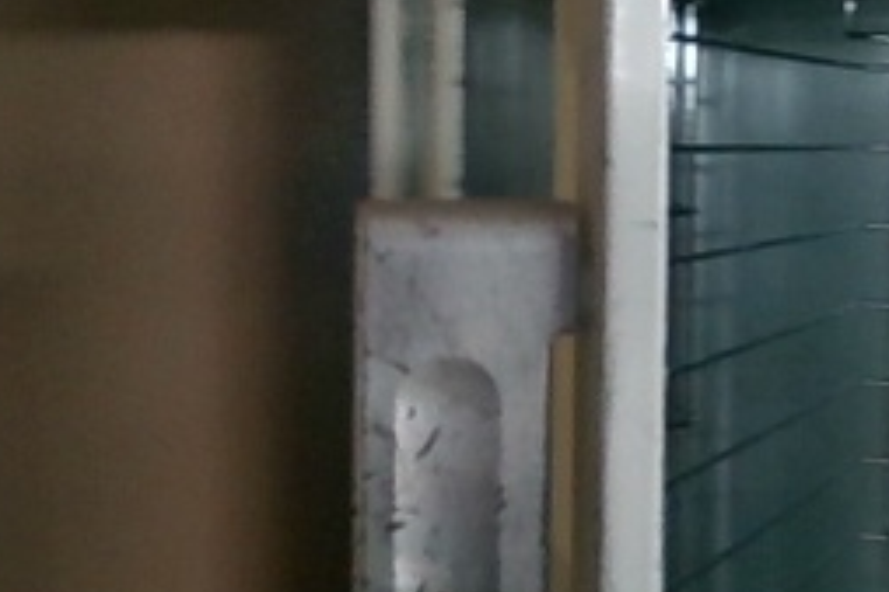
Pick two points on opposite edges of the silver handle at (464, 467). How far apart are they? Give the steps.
Physical size ≈ 2.2 cm
Edge pixels: (360, 467), (549, 468)
Size in the image = √((549 - 360)² + (468 - 467)²) = 189 px
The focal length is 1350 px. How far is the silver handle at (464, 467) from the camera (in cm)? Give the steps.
Depth = focal length · physical size / size in the image = 1350 · 2.2 / 189 = 15.7 cm
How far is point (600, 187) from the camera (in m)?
0.152
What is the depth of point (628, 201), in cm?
15.0
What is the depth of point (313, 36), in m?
0.331
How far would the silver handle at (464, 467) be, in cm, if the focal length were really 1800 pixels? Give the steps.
Depth = focal length · physical size / size in the image = 1800 · 2.2 / 189 = 21.0 cm
